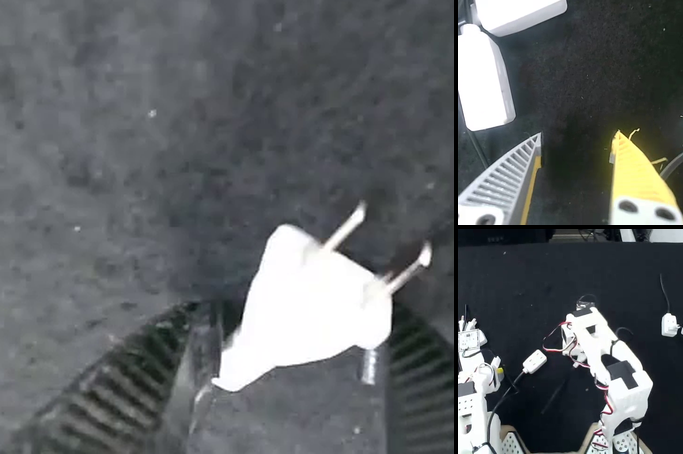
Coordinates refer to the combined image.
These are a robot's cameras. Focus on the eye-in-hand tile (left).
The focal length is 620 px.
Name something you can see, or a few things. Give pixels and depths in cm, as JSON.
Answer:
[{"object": "white two-prong plug", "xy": [310, 301], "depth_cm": 11.0}]

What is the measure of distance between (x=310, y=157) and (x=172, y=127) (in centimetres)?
2.2

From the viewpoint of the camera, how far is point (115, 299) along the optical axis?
115 millimetres

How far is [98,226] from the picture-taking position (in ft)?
0.345

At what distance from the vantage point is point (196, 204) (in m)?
0.102

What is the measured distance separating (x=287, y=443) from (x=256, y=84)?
0.087m

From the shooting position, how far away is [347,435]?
138 millimetres

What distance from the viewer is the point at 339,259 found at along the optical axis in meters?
0.107

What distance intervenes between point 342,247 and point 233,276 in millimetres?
20

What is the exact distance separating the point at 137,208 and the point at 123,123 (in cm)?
1.6

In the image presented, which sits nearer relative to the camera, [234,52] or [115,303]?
[234,52]

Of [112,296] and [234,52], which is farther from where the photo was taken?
[112,296]

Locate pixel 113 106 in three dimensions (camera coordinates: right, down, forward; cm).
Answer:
(-1.7, -1.8, 9.2)

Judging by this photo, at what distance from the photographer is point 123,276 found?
112 mm

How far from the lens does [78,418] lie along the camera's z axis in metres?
0.093

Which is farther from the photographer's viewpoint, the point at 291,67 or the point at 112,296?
the point at 112,296

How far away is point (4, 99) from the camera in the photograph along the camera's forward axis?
3.64 inches

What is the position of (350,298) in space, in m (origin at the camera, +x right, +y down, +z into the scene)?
(0.022, 0.013, 0.110)
